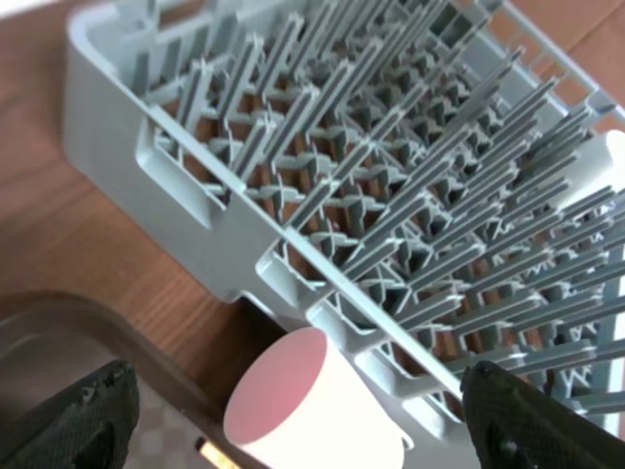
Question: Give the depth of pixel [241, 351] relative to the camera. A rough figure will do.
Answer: The range from the camera to pixel [241, 351] is 28 cm.

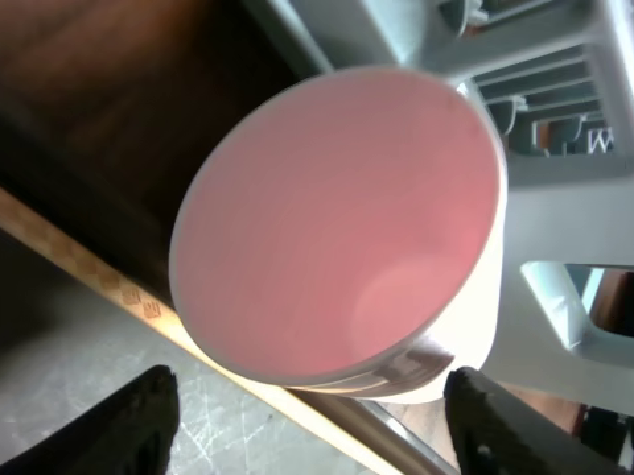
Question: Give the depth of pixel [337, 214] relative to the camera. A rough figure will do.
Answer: The range from the camera to pixel [337, 214] is 11 cm.

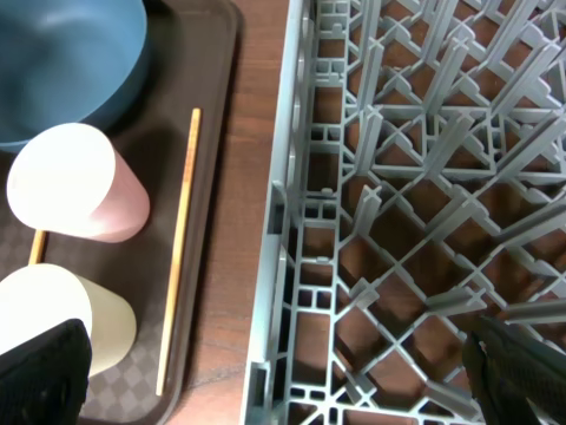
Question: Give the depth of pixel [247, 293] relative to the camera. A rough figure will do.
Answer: The range from the camera to pixel [247, 293] is 30 cm.

